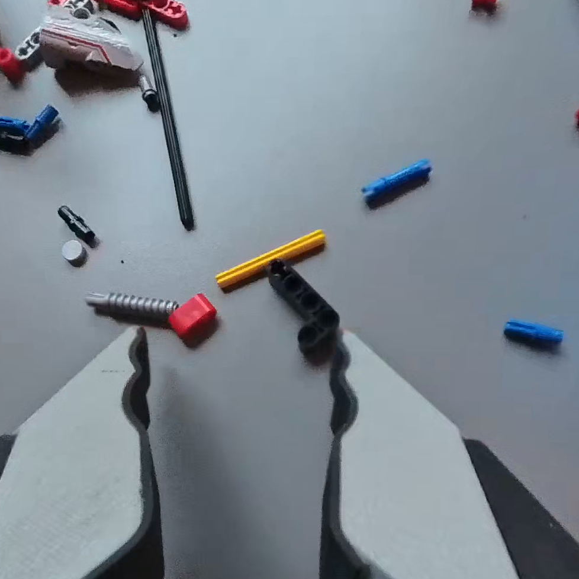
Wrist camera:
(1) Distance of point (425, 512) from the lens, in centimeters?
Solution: 7.4 cm
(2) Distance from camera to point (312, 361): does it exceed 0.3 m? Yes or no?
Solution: No
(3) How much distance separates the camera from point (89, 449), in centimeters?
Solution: 8.1 cm
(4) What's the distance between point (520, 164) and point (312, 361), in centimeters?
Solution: 9.7 cm
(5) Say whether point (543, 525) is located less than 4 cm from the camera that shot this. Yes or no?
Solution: No
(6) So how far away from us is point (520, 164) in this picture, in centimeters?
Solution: 18.0 cm
